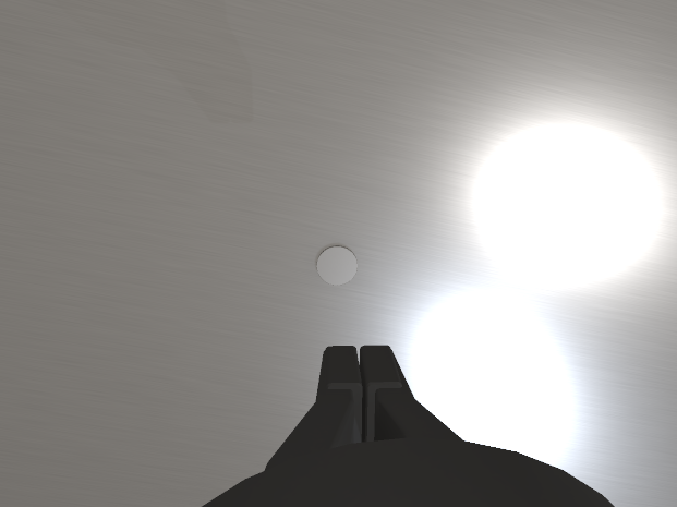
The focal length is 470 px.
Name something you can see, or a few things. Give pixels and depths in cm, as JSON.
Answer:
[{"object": "coin", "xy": [337, 265], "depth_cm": 25.4}]

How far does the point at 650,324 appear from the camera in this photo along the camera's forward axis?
27.2cm

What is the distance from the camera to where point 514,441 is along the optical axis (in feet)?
0.962

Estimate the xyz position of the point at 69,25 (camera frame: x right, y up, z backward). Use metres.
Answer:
(-0.124, 0.105, -0.218)

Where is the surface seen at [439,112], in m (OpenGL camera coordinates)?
(0.051, 0.070, -0.234)

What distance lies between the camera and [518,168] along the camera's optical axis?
0.243 meters

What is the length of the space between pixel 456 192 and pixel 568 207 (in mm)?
62

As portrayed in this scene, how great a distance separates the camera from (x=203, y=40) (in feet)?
0.727

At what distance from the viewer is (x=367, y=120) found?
0.768 feet

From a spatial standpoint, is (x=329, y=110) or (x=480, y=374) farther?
(x=480, y=374)

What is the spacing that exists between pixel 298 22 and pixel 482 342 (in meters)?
0.197

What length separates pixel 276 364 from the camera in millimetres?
273

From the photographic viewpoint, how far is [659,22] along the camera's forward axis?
0.736 feet

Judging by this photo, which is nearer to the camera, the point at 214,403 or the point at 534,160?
the point at 534,160

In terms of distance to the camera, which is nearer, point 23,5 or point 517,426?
point 23,5

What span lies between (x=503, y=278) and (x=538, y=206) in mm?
43

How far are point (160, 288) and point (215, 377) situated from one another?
0.201 ft

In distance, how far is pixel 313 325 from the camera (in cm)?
26.6
